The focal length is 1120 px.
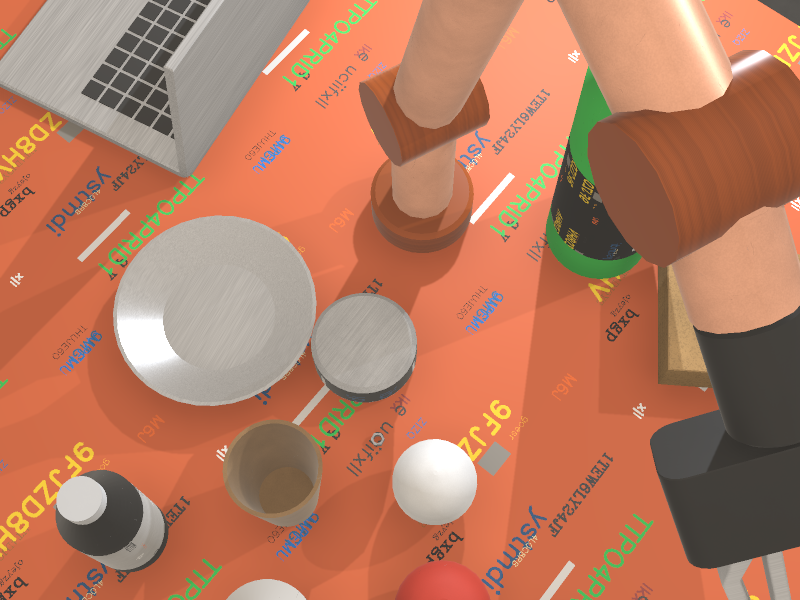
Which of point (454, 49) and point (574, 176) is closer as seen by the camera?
point (454, 49)

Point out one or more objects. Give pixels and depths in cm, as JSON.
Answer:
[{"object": "ball", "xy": [434, 482], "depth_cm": 82.0}, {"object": "plate", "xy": [214, 310], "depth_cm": 93.4}]

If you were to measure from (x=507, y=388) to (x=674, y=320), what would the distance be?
144 mm

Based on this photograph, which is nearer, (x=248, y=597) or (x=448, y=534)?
(x=248, y=597)

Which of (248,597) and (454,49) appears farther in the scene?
(248,597)

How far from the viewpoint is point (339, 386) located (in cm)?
88.0

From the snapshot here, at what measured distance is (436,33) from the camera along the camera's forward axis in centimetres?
62.2

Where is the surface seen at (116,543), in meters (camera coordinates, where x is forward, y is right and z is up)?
(0.767, -0.195, -0.167)

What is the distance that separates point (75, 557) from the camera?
34.10 inches

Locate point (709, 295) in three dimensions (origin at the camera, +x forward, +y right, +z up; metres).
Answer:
(0.467, 0.130, 0.002)

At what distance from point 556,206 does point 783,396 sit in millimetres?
436

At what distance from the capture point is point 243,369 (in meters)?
0.912

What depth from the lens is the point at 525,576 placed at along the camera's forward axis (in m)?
0.858

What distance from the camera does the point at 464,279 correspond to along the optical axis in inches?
37.25

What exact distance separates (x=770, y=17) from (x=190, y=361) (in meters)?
0.616

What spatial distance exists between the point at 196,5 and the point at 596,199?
1.451 ft

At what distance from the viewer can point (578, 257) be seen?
0.918 meters

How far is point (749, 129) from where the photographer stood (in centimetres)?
43.4
